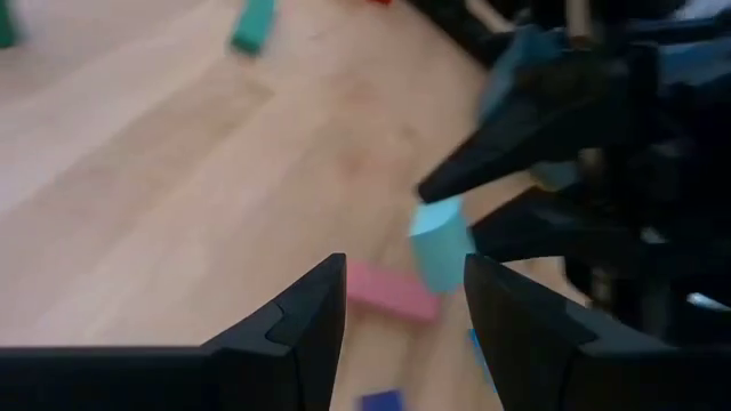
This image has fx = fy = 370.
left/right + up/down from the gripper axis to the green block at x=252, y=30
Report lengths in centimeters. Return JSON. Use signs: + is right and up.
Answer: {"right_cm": -10.7, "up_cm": 9.1}
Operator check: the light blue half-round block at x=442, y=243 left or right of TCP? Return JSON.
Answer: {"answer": "right"}
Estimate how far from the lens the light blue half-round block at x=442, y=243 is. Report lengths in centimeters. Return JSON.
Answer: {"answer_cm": 13.8}
